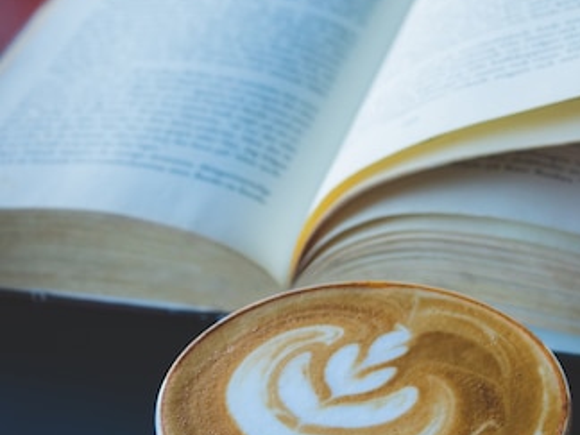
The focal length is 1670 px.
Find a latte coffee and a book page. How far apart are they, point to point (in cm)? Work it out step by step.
Latte coffee: pixel (366, 409), depth ≈ 40.5 cm
Book page: pixel (545, 0), depth ≈ 57.9 cm
Gap in the image plane ≈ 13.1 cm
Depth gap = 57.9 − 40.5 = 17.4 cm
Distance = √(gap in the image plane² + depth gap²) = √(13.1² + 17.4²) = 21.8 cm
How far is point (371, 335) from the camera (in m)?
0.43
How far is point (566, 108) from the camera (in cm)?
52.0
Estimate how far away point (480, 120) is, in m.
0.52
